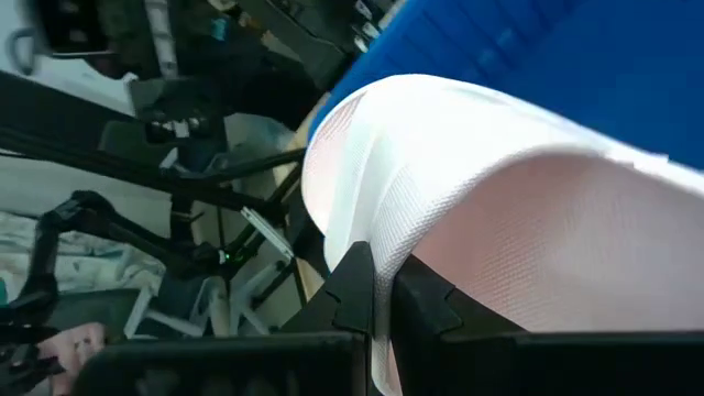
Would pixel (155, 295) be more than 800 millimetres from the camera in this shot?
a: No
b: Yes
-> b
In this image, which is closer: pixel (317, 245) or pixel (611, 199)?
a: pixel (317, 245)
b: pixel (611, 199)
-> b
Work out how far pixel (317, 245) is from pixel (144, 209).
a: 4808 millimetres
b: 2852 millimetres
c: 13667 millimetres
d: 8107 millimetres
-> b
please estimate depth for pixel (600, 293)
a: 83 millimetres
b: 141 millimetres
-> b
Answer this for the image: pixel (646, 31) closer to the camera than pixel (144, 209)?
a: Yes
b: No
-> a
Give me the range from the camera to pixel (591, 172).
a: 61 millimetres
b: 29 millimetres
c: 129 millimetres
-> c
